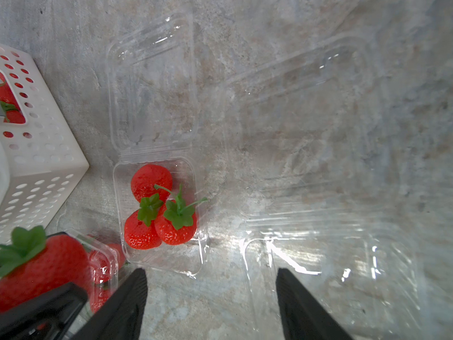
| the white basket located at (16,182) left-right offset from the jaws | 19.8 centimeters to the left |
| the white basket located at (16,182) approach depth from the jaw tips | 9.9 centimeters |
